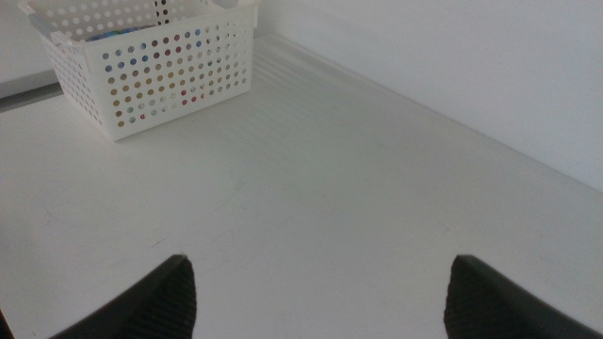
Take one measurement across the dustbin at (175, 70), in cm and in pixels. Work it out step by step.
Actual size ≈ 27.6 cm
Edge pixels: (55, 70), (252, 70)
Size in the image = 252 - 55 = 197 px
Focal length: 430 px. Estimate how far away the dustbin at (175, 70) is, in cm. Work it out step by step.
Depth = focal length · actual size / size in the image = 430 · 27.6 / 197 = 60.2 cm
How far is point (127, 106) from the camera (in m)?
0.56
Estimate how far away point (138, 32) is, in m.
0.51
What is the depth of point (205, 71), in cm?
61.8
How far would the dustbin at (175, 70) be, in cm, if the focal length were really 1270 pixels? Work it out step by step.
Depth = focal length · actual size / size in the image = 1270 · 27.6 / 197 = 177.9 cm
